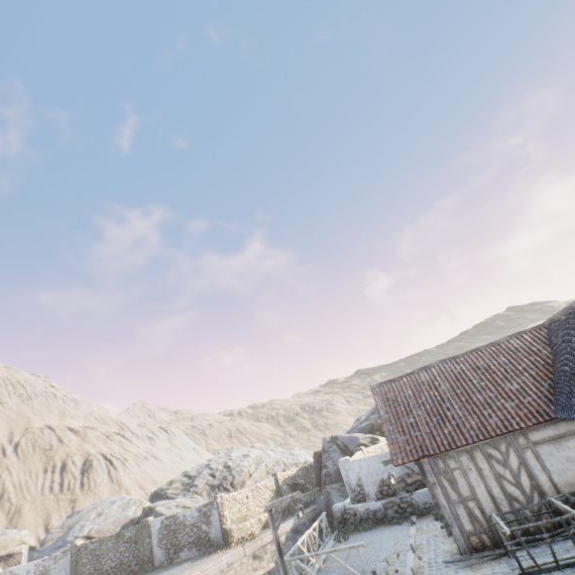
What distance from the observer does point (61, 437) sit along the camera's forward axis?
2351 inches

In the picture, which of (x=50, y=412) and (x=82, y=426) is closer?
(x=82, y=426)

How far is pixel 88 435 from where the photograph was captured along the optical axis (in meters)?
62.6

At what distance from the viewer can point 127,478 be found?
2053 inches

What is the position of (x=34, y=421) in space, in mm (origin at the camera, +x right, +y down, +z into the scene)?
(-53453, 28505, 65048)

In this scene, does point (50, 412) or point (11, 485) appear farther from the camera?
point (50, 412)

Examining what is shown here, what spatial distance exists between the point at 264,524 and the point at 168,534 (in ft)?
23.6

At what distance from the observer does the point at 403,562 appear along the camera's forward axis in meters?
10.9

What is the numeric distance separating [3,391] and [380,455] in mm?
90382

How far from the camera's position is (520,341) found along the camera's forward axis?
529 inches

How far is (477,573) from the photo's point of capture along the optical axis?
8.86m

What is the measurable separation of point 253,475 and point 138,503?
1099 cm

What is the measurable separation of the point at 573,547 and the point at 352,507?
35.1ft

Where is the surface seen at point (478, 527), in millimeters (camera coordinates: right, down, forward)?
(6071, 7692, 10019)

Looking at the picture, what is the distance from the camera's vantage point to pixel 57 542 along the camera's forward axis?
87.0 feet

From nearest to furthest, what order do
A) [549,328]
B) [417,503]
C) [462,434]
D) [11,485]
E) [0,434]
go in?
[462,434], [549,328], [417,503], [11,485], [0,434]

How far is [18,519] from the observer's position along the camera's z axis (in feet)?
133

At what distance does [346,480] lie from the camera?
699 inches

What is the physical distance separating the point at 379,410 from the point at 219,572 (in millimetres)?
14627

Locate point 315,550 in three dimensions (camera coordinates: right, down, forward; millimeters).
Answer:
(1251, 11812, 13888)

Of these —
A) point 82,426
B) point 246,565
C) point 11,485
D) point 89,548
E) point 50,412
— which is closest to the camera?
point 246,565

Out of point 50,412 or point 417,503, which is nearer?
point 417,503

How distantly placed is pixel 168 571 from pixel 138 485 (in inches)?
1499
